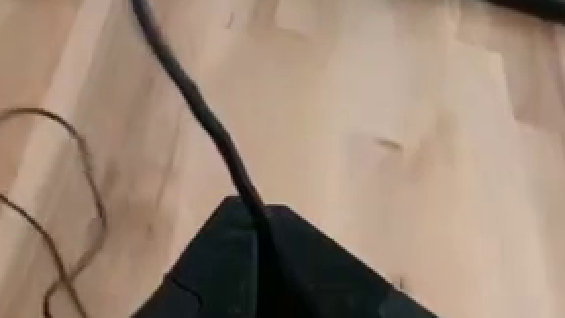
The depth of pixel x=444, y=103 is 453 mm.
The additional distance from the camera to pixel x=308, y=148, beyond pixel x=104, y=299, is 91 mm.
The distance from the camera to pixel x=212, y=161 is 365 mm.
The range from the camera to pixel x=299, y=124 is 400 mm.
